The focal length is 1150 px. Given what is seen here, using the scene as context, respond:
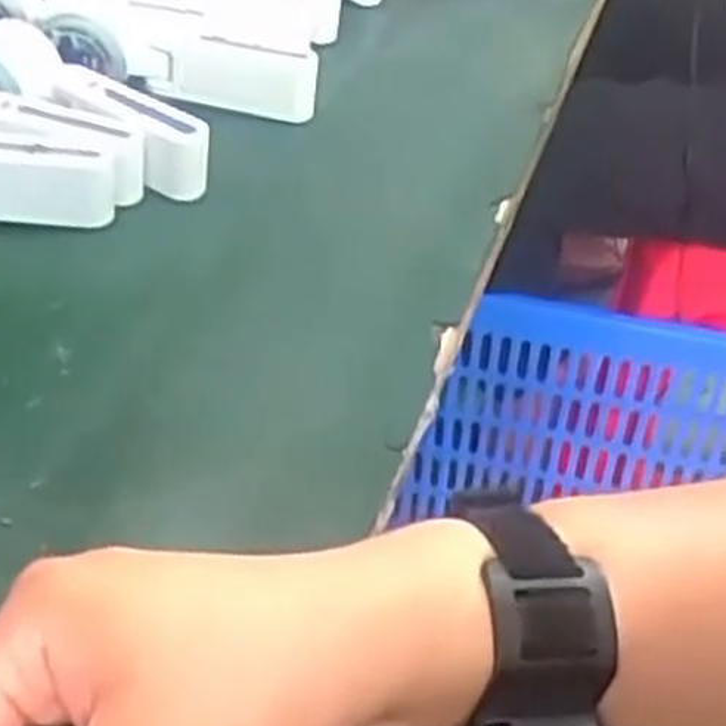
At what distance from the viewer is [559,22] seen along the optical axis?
0.80 metres

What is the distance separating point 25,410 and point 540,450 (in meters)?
0.80

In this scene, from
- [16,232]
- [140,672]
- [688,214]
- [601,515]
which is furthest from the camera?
[688,214]

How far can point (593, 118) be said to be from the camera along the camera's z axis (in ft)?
3.29

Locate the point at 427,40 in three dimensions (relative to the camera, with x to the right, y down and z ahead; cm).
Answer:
(4.4, -22.2, 79.3)

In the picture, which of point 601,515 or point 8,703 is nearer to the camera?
point 8,703

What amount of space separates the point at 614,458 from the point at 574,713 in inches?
35.54

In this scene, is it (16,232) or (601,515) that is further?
(16,232)

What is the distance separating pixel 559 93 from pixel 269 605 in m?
0.50

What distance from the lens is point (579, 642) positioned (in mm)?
305

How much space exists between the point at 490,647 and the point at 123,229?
14.36 inches

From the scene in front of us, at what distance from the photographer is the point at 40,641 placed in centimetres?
29.5

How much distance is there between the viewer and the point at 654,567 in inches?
12.97

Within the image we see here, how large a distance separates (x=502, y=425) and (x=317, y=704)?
36.31 inches

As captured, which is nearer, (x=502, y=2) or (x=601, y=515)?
(x=601, y=515)

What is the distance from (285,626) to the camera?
296mm

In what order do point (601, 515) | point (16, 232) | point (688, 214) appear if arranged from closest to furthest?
point (601, 515) < point (16, 232) < point (688, 214)

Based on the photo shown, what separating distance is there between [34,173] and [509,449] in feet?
2.45

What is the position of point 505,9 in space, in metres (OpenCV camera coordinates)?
(0.102, -0.254, 0.829)

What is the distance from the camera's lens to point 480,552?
1.045ft

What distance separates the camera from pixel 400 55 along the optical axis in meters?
0.78

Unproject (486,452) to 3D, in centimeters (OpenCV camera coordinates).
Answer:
(13.0, 9.5, 122.6)

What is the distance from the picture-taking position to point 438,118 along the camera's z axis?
723 mm
